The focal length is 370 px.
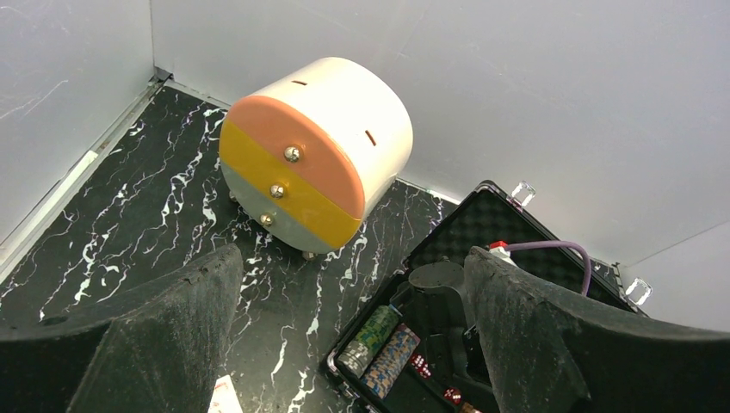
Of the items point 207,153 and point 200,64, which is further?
point 200,64

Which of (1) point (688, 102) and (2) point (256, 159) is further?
(1) point (688, 102)

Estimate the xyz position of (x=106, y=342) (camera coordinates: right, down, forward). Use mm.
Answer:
(-47, 25, 69)

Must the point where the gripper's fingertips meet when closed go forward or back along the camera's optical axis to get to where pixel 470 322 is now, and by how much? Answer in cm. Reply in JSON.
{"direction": "forward", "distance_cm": 20.0}

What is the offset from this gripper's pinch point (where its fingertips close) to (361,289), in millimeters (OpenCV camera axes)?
(7, 114, 471)

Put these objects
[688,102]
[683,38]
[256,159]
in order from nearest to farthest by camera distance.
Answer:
[256,159] → [683,38] → [688,102]

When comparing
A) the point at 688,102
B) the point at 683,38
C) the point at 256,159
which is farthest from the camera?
the point at 688,102

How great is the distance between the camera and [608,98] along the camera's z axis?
0.623m

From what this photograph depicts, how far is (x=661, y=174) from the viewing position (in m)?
0.720

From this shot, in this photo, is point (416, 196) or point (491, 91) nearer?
point (491, 91)

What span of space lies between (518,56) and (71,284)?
719 millimetres

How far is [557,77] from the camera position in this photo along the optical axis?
61.1 cm

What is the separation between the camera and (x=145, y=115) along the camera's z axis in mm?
637

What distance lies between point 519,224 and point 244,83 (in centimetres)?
55.0

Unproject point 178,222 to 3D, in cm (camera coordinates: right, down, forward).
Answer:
(-27.1, 1.9, 56.0)

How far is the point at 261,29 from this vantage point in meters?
0.625

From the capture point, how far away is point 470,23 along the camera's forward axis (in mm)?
569

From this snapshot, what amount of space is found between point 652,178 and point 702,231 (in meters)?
0.226

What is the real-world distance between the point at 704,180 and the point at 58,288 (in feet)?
3.573

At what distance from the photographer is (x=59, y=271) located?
0.465 meters

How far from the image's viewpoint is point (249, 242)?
1.930 ft

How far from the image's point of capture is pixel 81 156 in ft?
1.836

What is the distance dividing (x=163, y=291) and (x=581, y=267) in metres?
0.544

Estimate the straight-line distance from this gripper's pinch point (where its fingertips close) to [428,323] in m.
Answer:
0.257

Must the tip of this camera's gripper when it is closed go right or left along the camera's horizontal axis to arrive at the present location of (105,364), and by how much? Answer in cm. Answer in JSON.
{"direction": "left", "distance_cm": 4.5}

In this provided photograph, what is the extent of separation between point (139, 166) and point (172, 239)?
14.0 cm

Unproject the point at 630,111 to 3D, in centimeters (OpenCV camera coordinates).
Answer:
(47.0, -17.0, 63.4)
